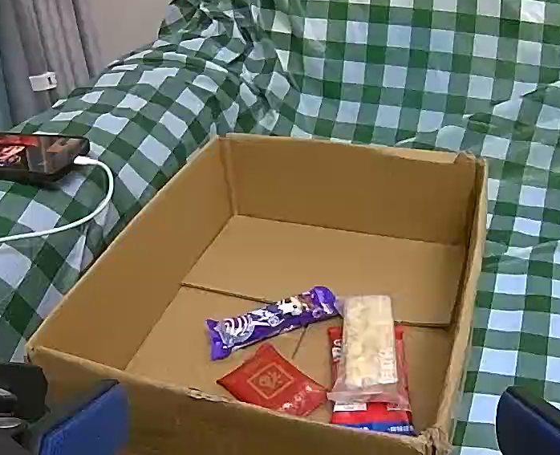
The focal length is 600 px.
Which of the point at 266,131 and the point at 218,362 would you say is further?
the point at 266,131

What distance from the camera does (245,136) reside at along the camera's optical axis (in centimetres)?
61.9

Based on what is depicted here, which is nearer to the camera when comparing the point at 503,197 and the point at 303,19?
the point at 503,197

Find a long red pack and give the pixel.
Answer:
(371,413)

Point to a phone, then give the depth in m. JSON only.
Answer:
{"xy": [14, 156], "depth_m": 0.535}

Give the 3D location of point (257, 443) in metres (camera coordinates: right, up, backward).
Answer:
(-0.014, -0.123, -0.328)

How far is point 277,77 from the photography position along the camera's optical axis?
0.831m

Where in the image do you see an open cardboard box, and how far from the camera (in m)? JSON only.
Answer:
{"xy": [256, 448], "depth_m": 0.332}

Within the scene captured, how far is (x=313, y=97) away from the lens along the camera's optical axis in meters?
0.844

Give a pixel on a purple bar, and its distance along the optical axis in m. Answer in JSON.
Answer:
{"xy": [271, 322], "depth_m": 0.498}

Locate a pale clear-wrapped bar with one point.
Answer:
(369,343)

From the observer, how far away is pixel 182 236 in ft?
1.861

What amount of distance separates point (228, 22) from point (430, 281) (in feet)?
1.671

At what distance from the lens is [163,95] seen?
0.699 meters

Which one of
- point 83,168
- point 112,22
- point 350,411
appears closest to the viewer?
point 350,411

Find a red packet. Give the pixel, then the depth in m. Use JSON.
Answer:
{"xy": [275, 380], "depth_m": 0.446}

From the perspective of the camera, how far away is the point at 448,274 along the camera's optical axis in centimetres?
55.3

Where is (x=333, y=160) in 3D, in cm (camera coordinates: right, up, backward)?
(5.3, 6.7, -59.3)

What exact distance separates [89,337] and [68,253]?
10.5cm

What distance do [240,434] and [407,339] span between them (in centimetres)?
20.6

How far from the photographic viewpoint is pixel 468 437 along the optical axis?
0.422 meters

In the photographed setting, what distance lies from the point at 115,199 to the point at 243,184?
0.143m

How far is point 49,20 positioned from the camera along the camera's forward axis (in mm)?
1057
